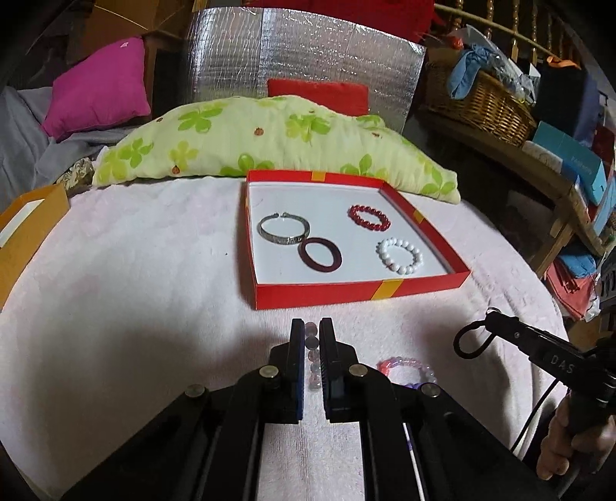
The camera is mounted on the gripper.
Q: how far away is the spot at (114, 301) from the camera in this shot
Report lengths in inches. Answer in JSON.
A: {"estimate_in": 6.7}
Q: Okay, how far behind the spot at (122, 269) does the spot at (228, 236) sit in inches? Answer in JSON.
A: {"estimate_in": 2.9}
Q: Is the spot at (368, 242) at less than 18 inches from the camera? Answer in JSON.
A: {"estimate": true}
